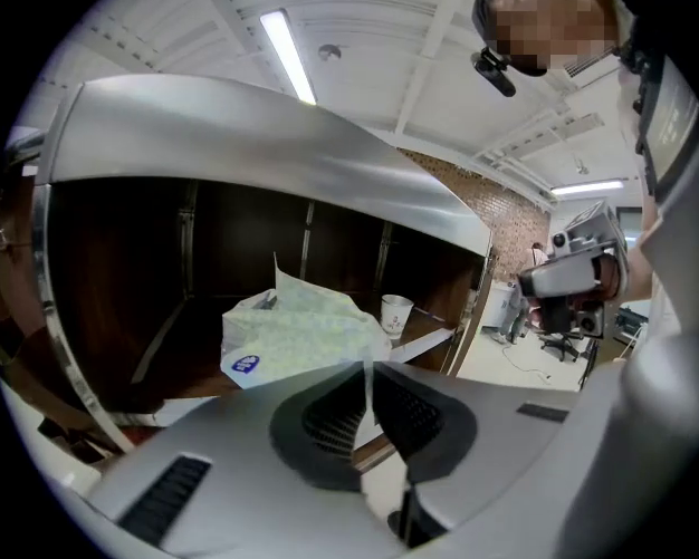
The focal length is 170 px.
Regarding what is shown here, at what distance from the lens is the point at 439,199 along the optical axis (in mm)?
204

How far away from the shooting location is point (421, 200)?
7.23 inches

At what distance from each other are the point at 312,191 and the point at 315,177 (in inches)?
0.43

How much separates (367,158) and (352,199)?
0.043m

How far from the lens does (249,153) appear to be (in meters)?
0.088

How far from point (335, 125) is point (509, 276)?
12.405 ft

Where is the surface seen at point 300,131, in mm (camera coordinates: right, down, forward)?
(-37, -110, 99)

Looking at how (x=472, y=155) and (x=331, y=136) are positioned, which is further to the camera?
(x=472, y=155)

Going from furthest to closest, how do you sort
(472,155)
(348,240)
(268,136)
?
(472,155) > (348,240) > (268,136)

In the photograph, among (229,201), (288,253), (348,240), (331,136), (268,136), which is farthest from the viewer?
(348,240)

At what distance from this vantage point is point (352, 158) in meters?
0.126

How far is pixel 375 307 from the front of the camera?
559mm

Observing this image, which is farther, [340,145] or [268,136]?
[340,145]

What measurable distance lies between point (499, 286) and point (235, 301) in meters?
3.146

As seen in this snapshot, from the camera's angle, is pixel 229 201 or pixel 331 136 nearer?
pixel 331 136

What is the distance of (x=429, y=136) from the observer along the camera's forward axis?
1.930 metres

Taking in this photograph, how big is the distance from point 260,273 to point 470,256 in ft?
2.118

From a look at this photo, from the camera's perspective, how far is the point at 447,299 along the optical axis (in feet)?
1.654

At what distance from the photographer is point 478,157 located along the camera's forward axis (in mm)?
1906

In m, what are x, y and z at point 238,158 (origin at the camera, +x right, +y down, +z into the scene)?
(-0.073, -0.078, 0.086)

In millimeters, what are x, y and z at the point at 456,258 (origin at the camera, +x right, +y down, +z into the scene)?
(342, -69, 481)

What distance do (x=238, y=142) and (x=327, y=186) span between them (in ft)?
0.235

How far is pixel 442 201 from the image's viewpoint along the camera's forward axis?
0.209 metres
